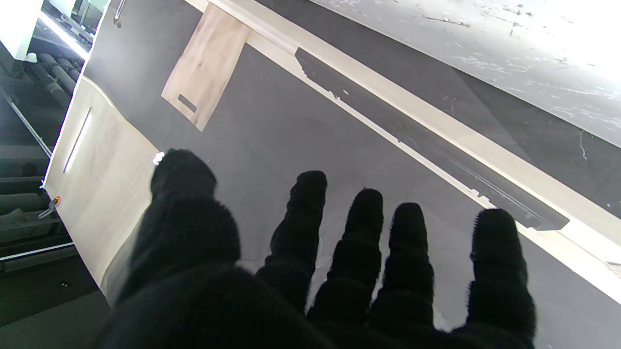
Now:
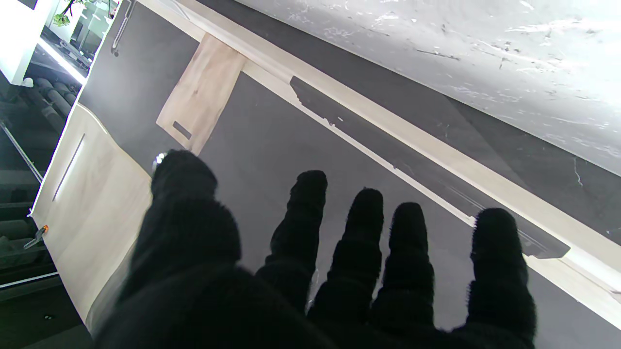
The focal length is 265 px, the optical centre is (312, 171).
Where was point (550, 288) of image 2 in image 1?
[547, 259]
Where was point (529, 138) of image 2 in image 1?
[536, 111]
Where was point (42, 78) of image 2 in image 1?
[46, 53]
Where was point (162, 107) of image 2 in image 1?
[166, 80]
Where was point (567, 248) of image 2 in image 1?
[567, 220]
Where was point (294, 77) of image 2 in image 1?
[299, 49]
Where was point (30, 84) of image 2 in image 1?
[33, 59]
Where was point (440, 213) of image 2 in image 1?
[443, 186]
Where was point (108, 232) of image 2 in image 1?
[118, 204]
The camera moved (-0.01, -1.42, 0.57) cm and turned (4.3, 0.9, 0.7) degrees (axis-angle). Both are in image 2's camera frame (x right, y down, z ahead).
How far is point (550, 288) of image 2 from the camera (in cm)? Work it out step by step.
Match in image 1: (547, 259)
Lens distortion: small
With the camera's turn undone = (547, 259) rotated by (-4.3, -0.9, -0.7) degrees = (547, 277)
Shift in y = 277 - 288 = -11 px
Pixels from centre = 277 - 171 = 106 px
Depth = (focal length * move down - pixels from centre * move ahead) / shift = (265 * (-1.42) - 106 * 0.57) / (-11) = (-376.3 - 60.42) / (-11) = -436.72 / (-11) = 39.7 cm
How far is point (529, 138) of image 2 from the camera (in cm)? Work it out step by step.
Match in image 1: (536, 111)
Lens distortion: small
With the camera's turn undone = (536, 111) rotated by (-4.3, -0.9, -0.7) degrees = (525, 130)
Shift in y = 130 - 138 = -8 px, too small to triangulate
Depth ~ 40.0 cm
